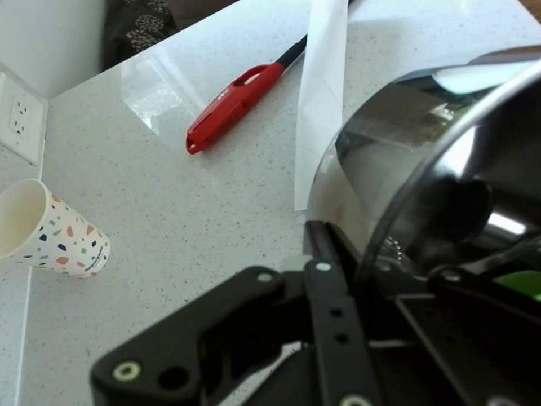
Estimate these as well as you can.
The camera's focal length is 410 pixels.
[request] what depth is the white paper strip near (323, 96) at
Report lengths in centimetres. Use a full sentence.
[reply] The white paper strip near (323, 96) sits 42.7 cm from the camera.
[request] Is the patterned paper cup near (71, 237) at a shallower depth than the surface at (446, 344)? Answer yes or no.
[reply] No
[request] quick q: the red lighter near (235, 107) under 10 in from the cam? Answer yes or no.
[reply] No
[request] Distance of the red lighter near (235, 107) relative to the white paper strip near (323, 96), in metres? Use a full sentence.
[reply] The distance of the white paper strip near (323, 96) from the red lighter near (235, 107) is about 0.114 m.
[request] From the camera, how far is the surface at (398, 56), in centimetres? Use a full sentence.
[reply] Along the camera's viewing axis, the surface at (398, 56) is 46.2 cm out.
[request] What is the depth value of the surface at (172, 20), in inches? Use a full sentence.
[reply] The camera is separated from the surface at (172, 20) by 45.6 in.
